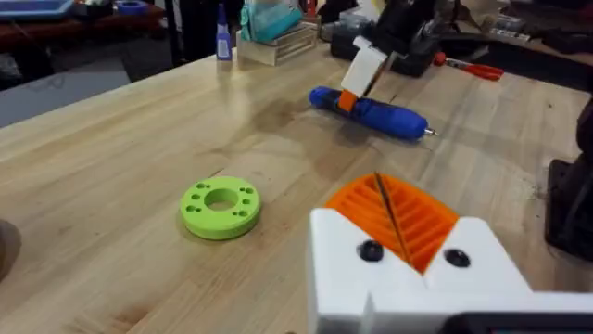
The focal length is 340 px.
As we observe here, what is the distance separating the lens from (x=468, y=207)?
43.6cm

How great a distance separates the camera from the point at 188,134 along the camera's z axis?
0.526 metres

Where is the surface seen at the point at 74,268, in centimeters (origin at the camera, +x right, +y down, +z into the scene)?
(-21.2, 9.5, 32.5)

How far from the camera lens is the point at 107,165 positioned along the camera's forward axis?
0.451m

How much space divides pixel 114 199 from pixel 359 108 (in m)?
0.383

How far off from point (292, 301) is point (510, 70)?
0.891 meters

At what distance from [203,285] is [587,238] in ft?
1.381

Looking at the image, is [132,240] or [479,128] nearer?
[132,240]

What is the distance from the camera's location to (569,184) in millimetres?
416

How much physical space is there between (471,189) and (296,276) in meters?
0.284

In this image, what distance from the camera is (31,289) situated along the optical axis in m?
0.305

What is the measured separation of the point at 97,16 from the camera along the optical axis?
130.9 centimetres

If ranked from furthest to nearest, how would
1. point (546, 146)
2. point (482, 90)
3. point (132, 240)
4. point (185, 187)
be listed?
point (482, 90)
point (546, 146)
point (185, 187)
point (132, 240)

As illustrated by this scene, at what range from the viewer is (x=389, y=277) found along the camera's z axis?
10.3 cm

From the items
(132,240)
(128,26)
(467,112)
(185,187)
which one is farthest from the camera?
(128,26)

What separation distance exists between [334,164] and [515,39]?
3.436 feet

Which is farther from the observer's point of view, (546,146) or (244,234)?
(546,146)

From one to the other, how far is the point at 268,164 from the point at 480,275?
385 millimetres

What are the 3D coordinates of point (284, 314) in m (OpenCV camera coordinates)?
(-0.008, 0.129, 0.303)

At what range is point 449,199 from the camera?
44.6 centimetres

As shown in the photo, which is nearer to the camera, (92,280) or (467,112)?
(92,280)

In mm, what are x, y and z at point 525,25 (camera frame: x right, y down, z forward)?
(839, -523, 1219)

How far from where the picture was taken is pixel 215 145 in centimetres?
50.5
